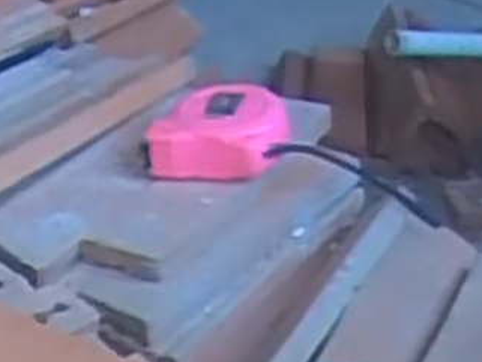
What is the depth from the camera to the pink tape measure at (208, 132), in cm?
82.5
